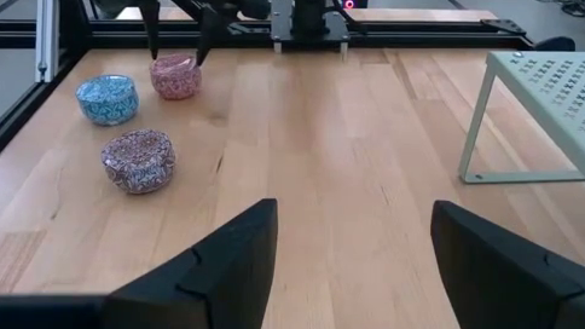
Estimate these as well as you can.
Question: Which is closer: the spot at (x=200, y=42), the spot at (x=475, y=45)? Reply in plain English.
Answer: Between the spot at (x=200, y=42) and the spot at (x=475, y=45), the one that comes first in depth is the spot at (x=200, y=42).

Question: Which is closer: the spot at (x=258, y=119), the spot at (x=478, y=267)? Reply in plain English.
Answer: Between the spot at (x=258, y=119) and the spot at (x=478, y=267), the one that comes first in depth is the spot at (x=478, y=267).

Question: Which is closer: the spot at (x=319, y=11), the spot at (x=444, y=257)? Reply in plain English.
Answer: Between the spot at (x=319, y=11) and the spot at (x=444, y=257), the one that comes first in depth is the spot at (x=444, y=257).

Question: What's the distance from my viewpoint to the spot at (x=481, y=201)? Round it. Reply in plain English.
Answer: The depth of the spot at (x=481, y=201) is 15 inches.

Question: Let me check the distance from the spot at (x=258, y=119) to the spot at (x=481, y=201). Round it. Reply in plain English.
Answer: The 3D distance between the spot at (x=258, y=119) and the spot at (x=481, y=201) comes to 11 inches.

